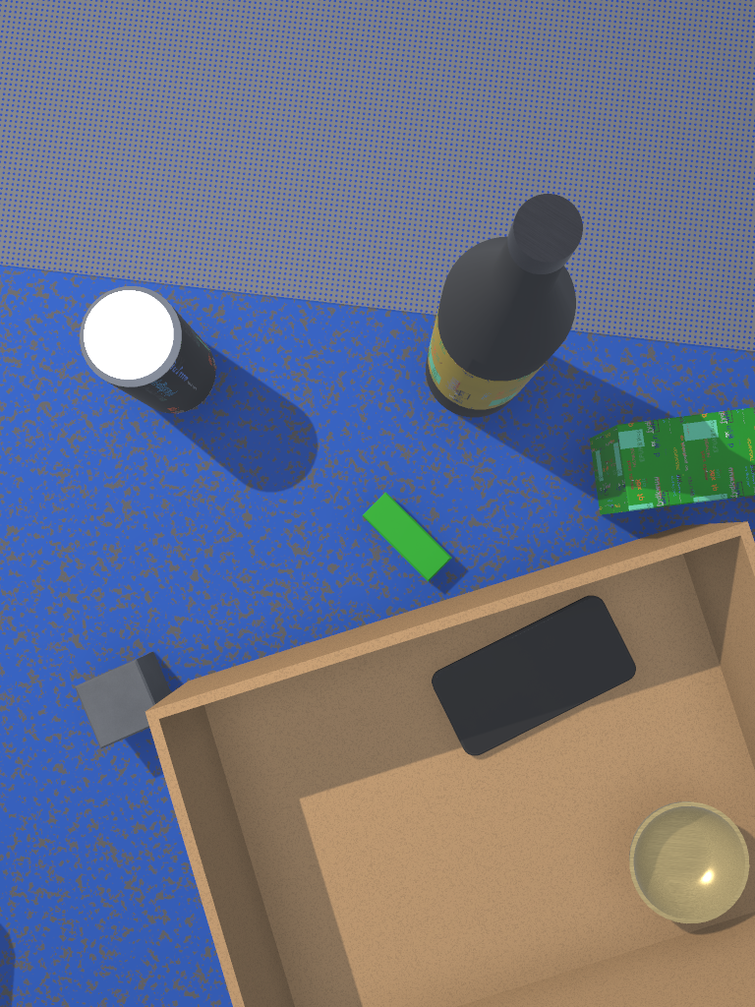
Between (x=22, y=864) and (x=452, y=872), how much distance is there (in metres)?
0.329

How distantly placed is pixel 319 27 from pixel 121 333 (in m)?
1.362

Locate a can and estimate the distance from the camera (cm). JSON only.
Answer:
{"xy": [146, 350], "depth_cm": 54.8}

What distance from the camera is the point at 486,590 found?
0.633 meters

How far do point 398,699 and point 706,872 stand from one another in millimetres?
263

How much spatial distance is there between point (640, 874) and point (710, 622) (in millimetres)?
193

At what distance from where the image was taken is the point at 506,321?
44.4 centimetres

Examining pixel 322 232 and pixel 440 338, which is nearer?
pixel 440 338

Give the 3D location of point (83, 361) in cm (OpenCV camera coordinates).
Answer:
(-23.1, -11.2, 67.1)

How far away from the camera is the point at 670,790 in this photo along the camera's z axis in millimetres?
650

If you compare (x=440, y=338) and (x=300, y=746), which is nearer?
(x=440, y=338)

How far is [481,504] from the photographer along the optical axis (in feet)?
2.178

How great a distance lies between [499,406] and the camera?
635mm

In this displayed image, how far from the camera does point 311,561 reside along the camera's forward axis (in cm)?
66.3

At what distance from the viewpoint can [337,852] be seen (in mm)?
650

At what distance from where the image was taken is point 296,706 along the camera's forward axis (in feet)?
2.148

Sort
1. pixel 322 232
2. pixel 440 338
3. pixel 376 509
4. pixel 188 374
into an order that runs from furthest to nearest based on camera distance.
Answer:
pixel 322 232 > pixel 376 509 > pixel 188 374 > pixel 440 338

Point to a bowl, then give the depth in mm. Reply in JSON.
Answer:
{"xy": [688, 861], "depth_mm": 644}

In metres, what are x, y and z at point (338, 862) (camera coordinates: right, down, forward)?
(-0.030, 0.273, 0.649)
